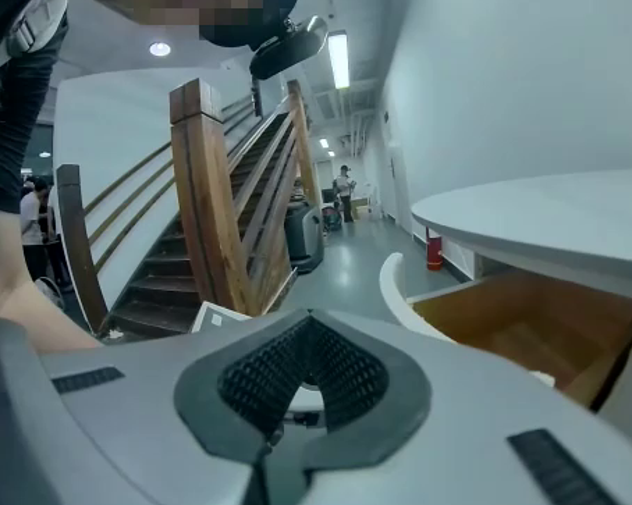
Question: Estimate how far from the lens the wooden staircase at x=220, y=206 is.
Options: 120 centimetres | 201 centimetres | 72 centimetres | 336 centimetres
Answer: 72 centimetres

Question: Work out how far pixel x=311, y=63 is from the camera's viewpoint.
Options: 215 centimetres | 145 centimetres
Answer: 215 centimetres

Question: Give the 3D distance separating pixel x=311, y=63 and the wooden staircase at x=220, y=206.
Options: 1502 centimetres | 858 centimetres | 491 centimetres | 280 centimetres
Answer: 280 centimetres

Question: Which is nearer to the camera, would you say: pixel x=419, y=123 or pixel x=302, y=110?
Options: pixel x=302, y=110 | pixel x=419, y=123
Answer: pixel x=419, y=123

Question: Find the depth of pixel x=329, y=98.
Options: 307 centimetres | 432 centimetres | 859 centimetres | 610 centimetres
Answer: 307 centimetres

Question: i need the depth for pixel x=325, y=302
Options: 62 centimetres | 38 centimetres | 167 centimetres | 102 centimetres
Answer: 167 centimetres

